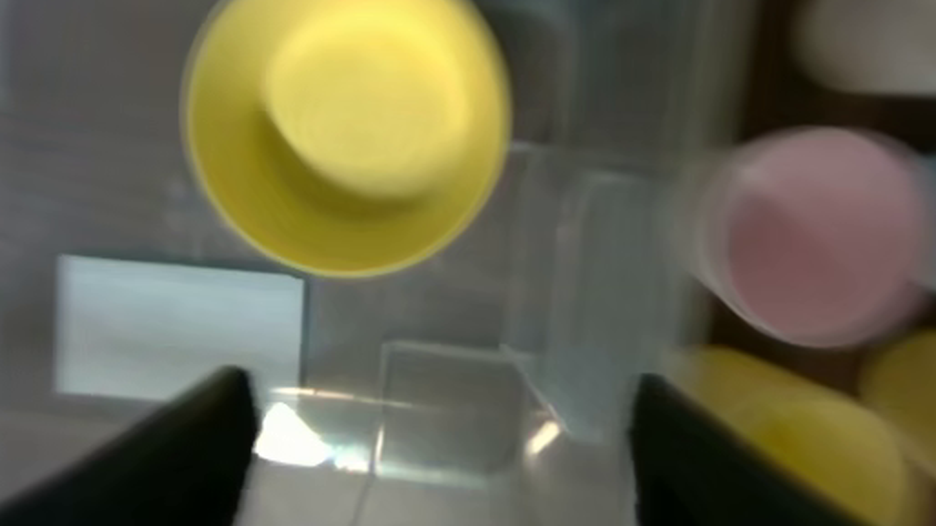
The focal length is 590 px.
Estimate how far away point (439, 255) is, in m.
0.299
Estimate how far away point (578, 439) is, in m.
0.305
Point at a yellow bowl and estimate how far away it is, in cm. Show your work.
Position in the image: (345, 88)
Edge pixels: (184, 110), (508, 110)
Size in the image = 508 - 184 = 324 px
Physical size ≈ 12.2 cm
Distance = focal length · physical size / size in the image = 590 · 12.2 / 324 = 22.2 cm
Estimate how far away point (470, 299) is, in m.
0.301
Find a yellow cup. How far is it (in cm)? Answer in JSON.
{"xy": [824, 439], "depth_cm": 22.9}
